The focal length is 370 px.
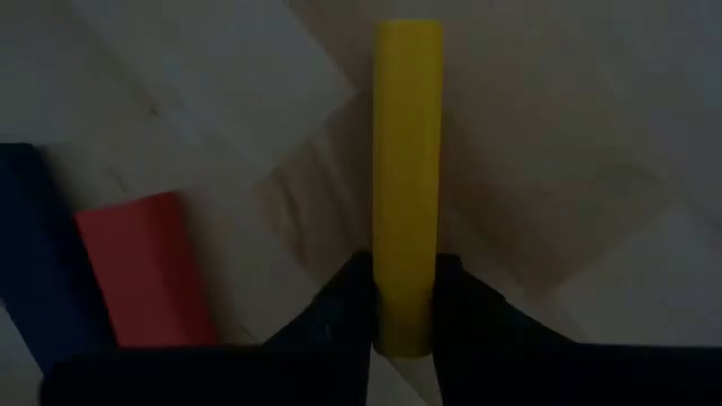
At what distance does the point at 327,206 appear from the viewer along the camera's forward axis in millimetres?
101

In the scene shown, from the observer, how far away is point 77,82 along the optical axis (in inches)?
3.92

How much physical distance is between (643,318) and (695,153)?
4.5cm

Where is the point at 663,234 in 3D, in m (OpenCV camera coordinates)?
(0.077, 0.008, 0.094)

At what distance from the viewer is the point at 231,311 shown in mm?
110

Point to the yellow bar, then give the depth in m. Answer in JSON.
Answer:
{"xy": [406, 169], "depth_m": 0.080}

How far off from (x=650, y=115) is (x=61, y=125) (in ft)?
0.51

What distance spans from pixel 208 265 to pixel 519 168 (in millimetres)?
91

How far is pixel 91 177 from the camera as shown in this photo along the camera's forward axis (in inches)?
4.14

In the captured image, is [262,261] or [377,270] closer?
[377,270]

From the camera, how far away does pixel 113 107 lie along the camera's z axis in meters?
0.10

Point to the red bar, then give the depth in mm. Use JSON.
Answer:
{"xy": [144, 271], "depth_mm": 95}

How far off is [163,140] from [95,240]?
0.102ft

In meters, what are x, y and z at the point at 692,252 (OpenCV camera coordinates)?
(0.085, 0.012, 0.094)

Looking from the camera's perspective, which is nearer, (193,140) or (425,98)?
(425,98)

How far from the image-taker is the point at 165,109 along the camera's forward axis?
0.325 ft

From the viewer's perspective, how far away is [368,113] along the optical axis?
3.72 inches

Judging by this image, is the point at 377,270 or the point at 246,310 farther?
the point at 246,310

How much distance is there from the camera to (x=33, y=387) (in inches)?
4.84
